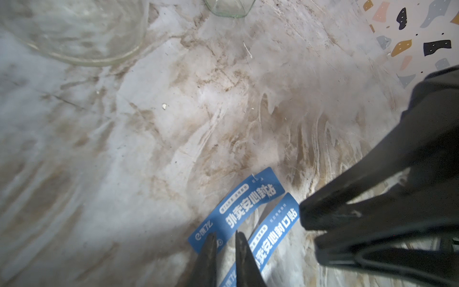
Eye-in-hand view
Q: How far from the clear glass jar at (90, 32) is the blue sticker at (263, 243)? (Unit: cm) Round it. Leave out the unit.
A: 17
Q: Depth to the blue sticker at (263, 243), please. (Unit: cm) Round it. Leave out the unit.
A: 11
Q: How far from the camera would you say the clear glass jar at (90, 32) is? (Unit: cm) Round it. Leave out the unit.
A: 10
